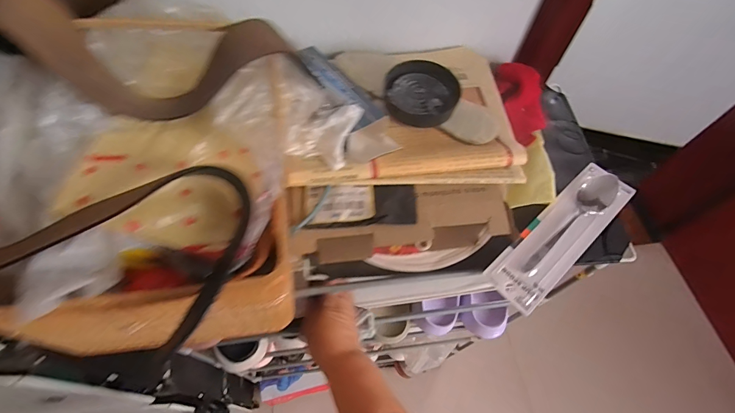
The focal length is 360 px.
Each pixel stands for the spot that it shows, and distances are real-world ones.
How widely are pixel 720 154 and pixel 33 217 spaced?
1836 millimetres

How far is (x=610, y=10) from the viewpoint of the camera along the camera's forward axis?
1.729m

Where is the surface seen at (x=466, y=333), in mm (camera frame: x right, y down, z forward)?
(240, 308, 874)

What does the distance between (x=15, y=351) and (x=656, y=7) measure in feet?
7.215

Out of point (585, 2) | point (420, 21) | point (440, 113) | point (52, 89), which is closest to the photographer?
point (52, 89)

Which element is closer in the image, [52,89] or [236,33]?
[52,89]

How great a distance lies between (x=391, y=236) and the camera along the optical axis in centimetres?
39.0

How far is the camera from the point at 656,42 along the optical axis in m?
1.569

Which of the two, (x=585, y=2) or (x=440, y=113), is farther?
(x=585, y=2)

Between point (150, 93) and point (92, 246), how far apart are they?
129 mm

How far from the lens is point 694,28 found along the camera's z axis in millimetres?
1409

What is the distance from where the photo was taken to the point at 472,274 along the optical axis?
16.37 inches

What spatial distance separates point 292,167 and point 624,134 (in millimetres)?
1967

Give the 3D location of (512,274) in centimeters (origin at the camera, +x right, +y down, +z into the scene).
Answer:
(16.8, 7.9, 41.8)

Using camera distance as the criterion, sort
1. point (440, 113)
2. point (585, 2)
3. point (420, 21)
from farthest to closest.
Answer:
point (420, 21) > point (585, 2) > point (440, 113)

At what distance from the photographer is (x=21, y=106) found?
0.249 meters

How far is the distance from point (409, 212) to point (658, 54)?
182.1 centimetres

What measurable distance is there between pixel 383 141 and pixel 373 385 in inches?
10.48

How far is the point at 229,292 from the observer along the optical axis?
0.874 feet

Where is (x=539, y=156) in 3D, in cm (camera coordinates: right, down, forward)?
(22.9, -6.7, 48.0)

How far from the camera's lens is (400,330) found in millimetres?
694

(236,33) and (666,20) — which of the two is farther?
(666,20)

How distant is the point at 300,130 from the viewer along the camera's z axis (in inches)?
15.60
